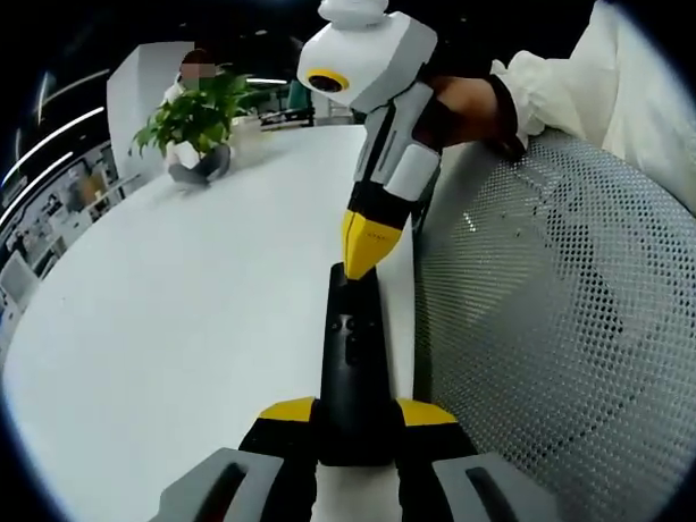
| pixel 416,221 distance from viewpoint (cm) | 26.6 |
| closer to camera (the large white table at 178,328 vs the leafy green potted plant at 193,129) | large white table |
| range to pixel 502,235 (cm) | 14.0 |
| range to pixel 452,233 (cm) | 19.4 |
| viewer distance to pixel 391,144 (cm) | 12.0 |
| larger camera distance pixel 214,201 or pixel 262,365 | pixel 214,201 |
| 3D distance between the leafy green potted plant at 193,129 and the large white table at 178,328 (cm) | 54.8 |
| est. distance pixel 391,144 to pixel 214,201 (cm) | 38.3 |
